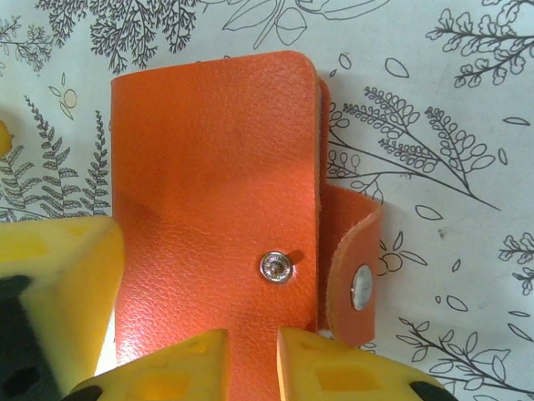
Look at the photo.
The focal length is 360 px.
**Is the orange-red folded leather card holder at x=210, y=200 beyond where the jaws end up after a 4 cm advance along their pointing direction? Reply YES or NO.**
NO

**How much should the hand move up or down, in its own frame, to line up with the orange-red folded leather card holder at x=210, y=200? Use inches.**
Up 1.3 in

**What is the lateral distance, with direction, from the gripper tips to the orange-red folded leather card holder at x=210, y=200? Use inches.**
Left 0.4 in

